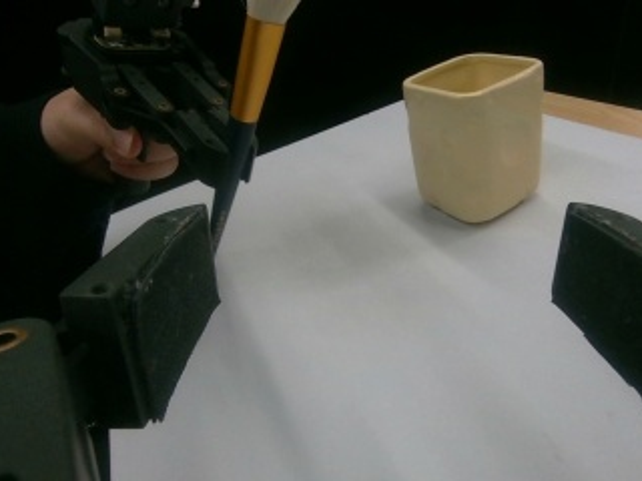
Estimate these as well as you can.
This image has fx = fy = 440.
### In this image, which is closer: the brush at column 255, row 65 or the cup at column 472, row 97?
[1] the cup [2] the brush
[2] the brush

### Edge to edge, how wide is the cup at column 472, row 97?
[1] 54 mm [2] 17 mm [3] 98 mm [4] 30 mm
[3] 98 mm

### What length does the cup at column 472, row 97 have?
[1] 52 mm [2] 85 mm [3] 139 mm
[3] 139 mm

